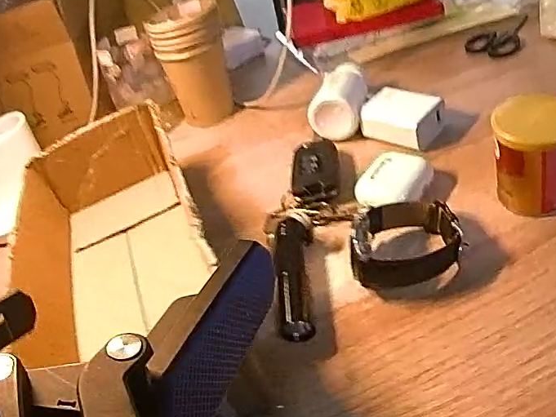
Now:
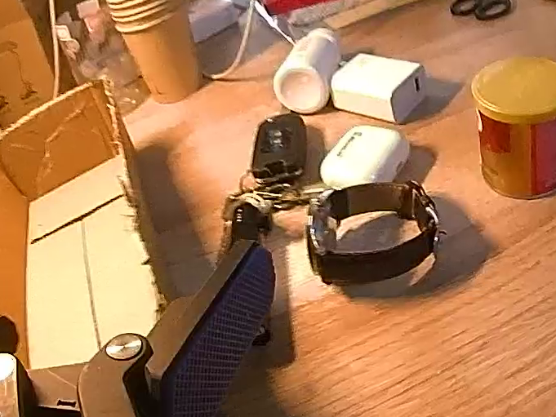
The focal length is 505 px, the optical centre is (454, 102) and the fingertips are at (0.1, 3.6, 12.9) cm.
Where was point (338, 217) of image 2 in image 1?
[373, 231]
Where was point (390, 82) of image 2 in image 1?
[415, 114]
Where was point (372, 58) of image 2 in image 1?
[397, 92]
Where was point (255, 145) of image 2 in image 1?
[293, 168]
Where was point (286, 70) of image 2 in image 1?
[319, 102]
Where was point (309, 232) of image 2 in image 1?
[352, 243]
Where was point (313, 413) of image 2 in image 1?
[355, 396]
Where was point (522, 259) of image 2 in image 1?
[533, 267]
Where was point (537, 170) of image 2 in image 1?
[546, 192]
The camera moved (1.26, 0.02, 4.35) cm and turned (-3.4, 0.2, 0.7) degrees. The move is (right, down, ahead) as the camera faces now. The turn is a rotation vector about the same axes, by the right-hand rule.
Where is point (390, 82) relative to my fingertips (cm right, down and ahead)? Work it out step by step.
In image 1: (415, 114)
Lens distortion: small
Without the rotation = (415, 114) rotated by (3.4, -0.2, -0.7) degrees = (413, 85)
Parallax in x = 413 - 390 = 23 px
Pixels from centre = 413 - 454 = -41 px
Depth = (focal length * move right - pixels from centre * move ahead) / parallax = (505 * 1.26 - (-41) * 4.35) / 23 = (636.3 - (-178.35)) / 23 = 814.65 / 23 = 35.4 cm
Right of the camera = (x - centre x) * depth / focal length = (390 - 454) * 35.4 / 505 = -4.5 cm
Down from the camera = (y - centre y) * depth / focal length = (82 - 102) * 35.4 / 505 = -1.4 cm
From the fingertips = (right, down, depth) - fingertips = (-4.5, -1.4, 35.4) - (0.1, 3.6, 12.9) = (-4.6, -5.0, 22.5) cm
Is that point where the fingertips would close? no
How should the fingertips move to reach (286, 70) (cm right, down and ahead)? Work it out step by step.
In image 1: (319, 102)
Lens distortion: too large to triangulate
Depth by eye ≈ 35.0 cm
Right of the camera ≈ -12.2 cm
Down from the camera ≈ -2.3 cm
From the fingertips = (right, down, depth) - fingertips = (-12.2, -2.3, 35.0) - (0.1, 3.6, 12.9) = (-12.3, -5.9, 22.1) cm
Is that point where the fingertips would close? no
